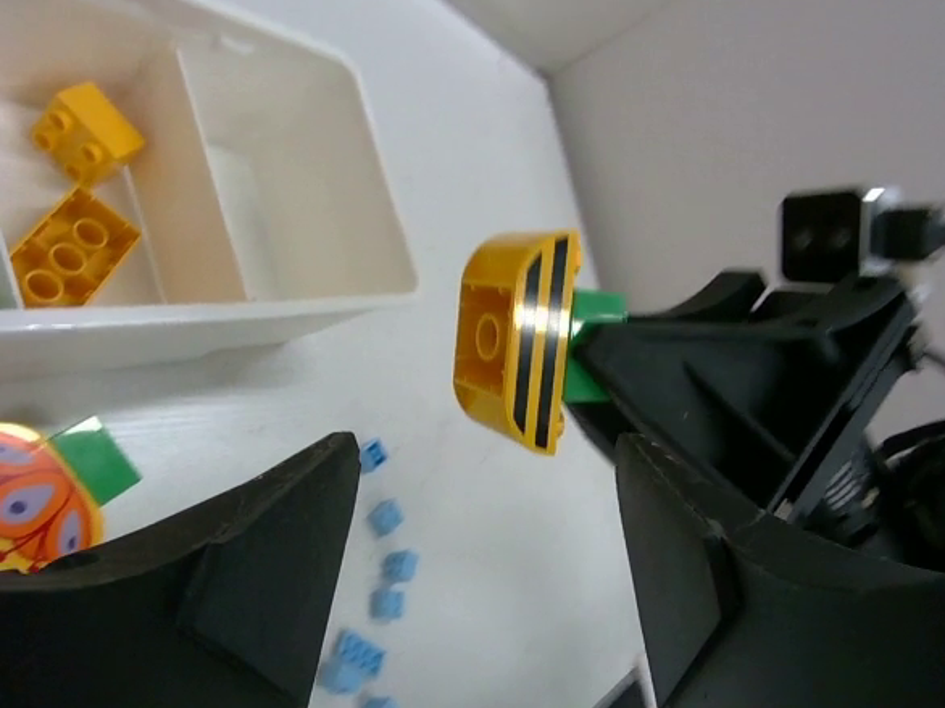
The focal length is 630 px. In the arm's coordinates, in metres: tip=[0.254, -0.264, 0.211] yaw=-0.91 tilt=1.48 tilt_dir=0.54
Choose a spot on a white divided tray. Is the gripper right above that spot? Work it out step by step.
White divided tray: at (255, 192)
Spot straight below the gripper: (94, 570)
Error right in the image ≈ 0.015 m
Error up in the image ≈ 0.221 m
Image right, in the arm's axes = (cos(yaw), sin(yaw)) = (cos(-0.91), sin(-0.91)) = (0.614, -0.790)
Image up, in the arm's axes = (-sin(yaw), cos(yaw)) = (0.790, 0.614)
Move = error right × image right + error up × image up = 0.015 × (0.614, -0.790) + 0.221 × (0.790, 0.614) = (0.184, 0.124) m
Target = tip + move = (0.254, -0.264) + (0.184, 0.124) = (0.438, -0.140) m
Length of the move = √(0.184² + 0.124²) = 0.222 m
Lined up (within 0.02 m)? 0.222 ≥ 0.02, so no
